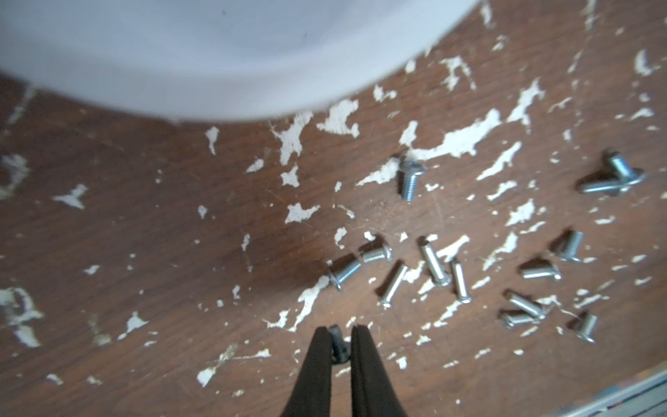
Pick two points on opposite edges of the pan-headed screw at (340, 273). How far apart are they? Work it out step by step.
Physical size ≈ 1.4 cm
Edges: (332, 284), (351, 259)
Size in pixels = sqrt((351 - 332)^2 + (284 - 259)^2) = 31 px
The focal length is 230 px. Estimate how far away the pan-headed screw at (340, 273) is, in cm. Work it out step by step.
Distance from the camera = focal length * physical size / size in pixels = 230 * 1.4 / 31 = 10.4 cm
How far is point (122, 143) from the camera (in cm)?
8.4
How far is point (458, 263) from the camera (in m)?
0.12
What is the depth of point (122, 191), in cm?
8.9
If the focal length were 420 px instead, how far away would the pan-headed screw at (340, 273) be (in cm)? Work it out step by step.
Distance from the camera = focal length * physical size / size in pixels = 420 * 1.4 / 31 = 19.0 cm
